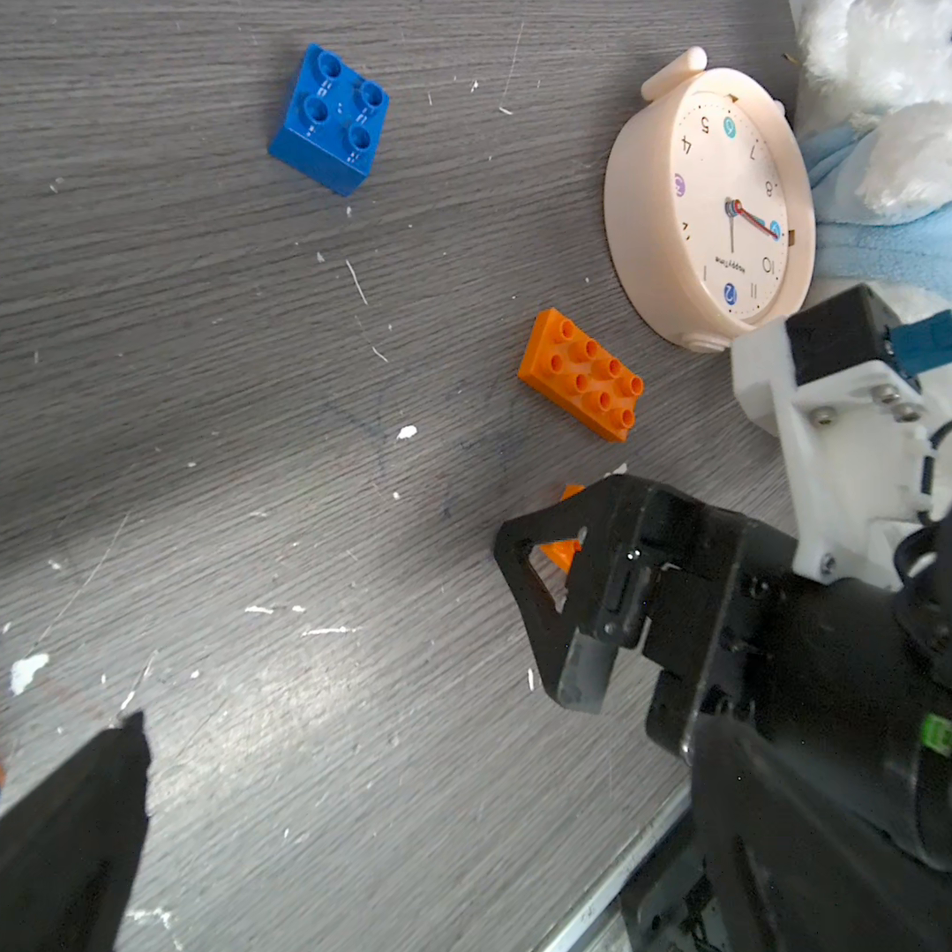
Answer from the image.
<question>Relative to the gripper, where exactly is the blue brick at <334, 115>: left/right, above/below, ahead/behind (cm)? Just the number. Use signs: + is left and down and forward.</question>
<answer>(2.4, -8.7, 16.1)</answer>
<question>In the left-right direction, how far is the orange brick at <569, 369> from the fingers (cm)? Just the number. Use signs: + is left.</question>
<answer>-7.2</answer>
<question>How far forward until the jaws are level with the orange brick at <569, 369> (cm)? Just the number.</question>
<answer>18.2</answer>
